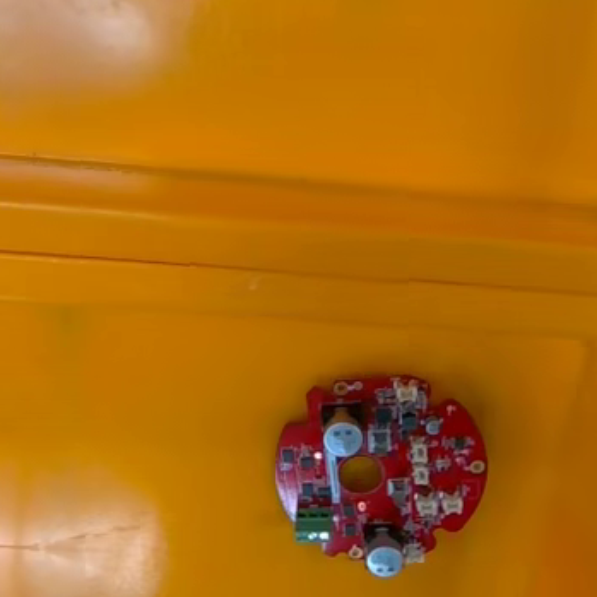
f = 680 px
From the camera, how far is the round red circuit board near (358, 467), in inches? About 11.7 in.
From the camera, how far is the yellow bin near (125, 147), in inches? About 9.9 in.
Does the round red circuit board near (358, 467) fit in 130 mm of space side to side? Yes.
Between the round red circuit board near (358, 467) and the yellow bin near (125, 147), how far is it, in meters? About 0.166 m.
